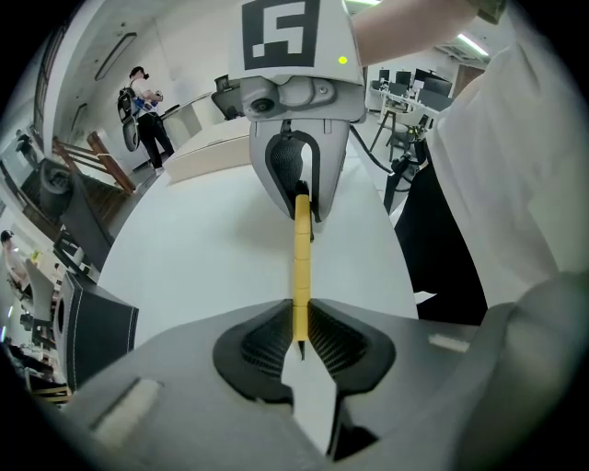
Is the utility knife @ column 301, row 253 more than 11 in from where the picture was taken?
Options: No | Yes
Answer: No
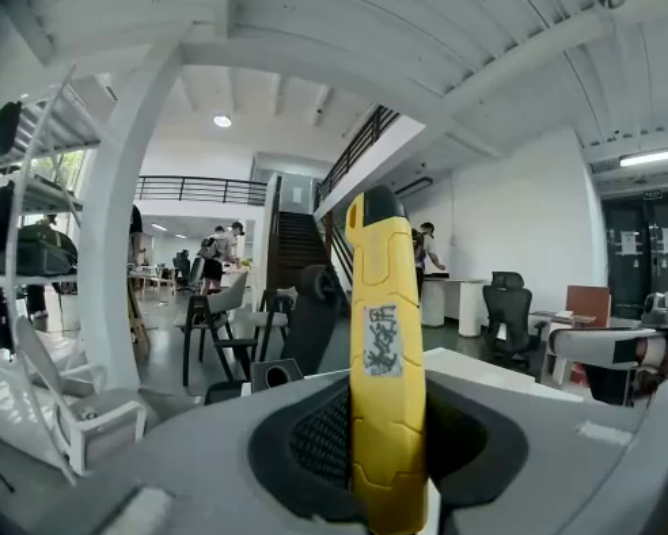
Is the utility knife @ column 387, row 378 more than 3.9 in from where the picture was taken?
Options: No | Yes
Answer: No
